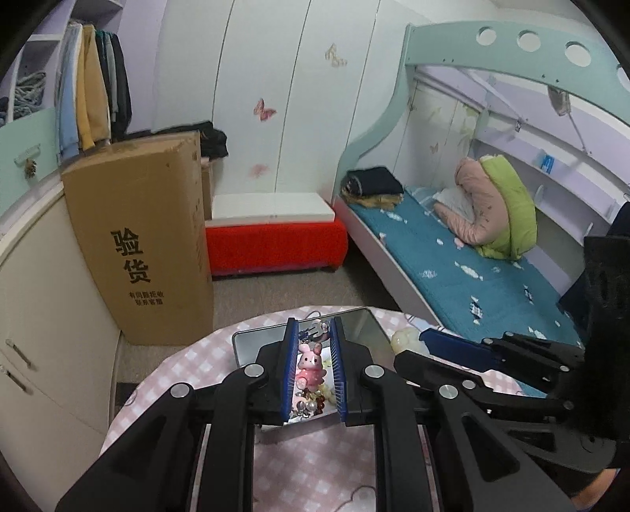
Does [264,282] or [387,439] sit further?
[264,282]

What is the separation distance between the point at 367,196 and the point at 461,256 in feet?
2.027

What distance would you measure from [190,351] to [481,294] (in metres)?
1.085

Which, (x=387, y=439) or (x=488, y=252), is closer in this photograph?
(x=387, y=439)

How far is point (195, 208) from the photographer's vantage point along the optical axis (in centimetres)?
73.5

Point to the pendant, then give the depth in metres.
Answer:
(408,341), 0.144 metres

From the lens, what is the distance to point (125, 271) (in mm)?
654

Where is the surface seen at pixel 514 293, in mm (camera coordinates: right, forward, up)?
(1013, 934, -149)

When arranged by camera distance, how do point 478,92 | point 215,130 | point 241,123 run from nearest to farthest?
point 215,130 → point 241,123 → point 478,92

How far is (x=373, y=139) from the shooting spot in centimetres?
135.9

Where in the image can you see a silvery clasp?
(317,329)

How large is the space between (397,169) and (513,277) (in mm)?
1058

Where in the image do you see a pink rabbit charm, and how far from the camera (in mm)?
(309, 364), 113 mm

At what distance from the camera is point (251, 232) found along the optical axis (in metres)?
1.142

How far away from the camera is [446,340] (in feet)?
0.454

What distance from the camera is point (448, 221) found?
133.7cm

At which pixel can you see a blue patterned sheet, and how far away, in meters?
(453, 268), 1.008 meters

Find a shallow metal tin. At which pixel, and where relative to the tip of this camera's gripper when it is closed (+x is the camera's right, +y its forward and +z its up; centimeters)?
[366, 327], offset (5.5, 12.6, -3.4)

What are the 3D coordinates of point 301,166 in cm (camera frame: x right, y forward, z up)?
(-9.1, 138.1, 58.8)

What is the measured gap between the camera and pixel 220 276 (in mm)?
1331

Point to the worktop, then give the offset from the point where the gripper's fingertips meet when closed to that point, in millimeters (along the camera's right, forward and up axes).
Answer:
(315,465), offset (-1, 41, -154)

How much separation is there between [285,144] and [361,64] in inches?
26.92

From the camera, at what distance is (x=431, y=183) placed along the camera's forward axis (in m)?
1.709
